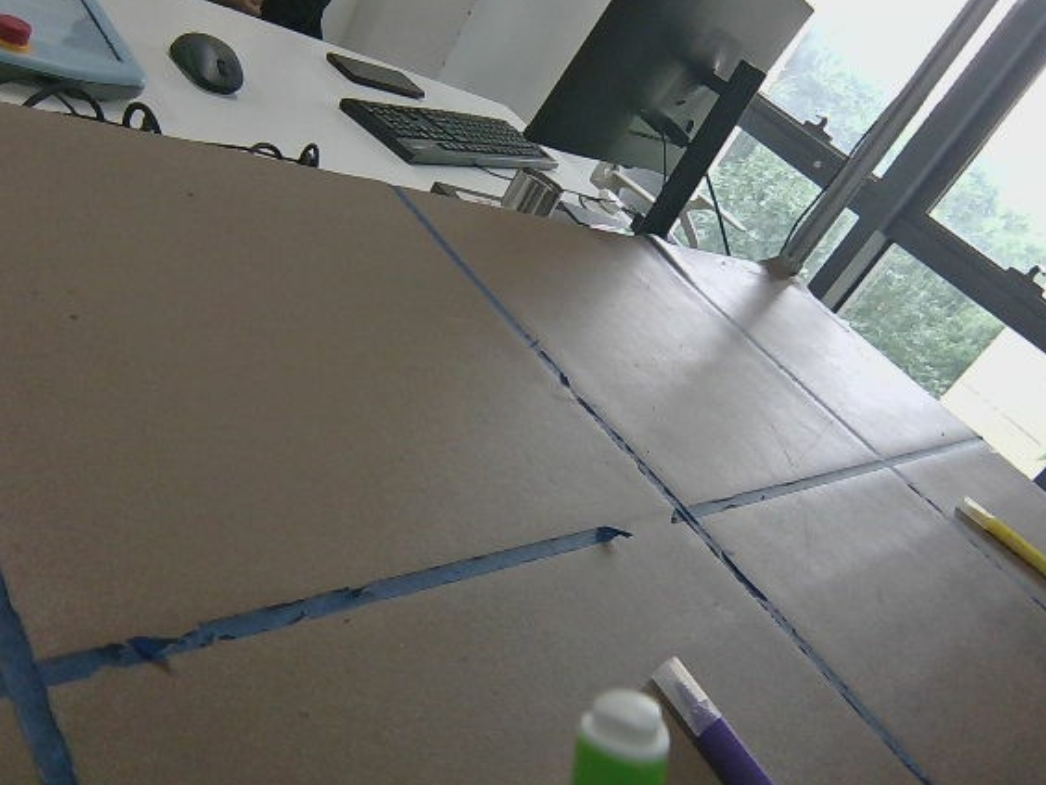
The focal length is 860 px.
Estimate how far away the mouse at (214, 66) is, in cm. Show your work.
Real size: about 8.2 cm
Edges: (183, 36), (236, 88)
Size in pixels = sqrt((236 - 183)^2 + (88 - 36)^2) = 74 px
Distance from the camera = focal length * real size / size in pixels = 860 * 8.2 / 74 = 95.3 cm
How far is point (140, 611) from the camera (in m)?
0.305
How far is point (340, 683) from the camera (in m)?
0.325
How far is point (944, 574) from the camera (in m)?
0.736
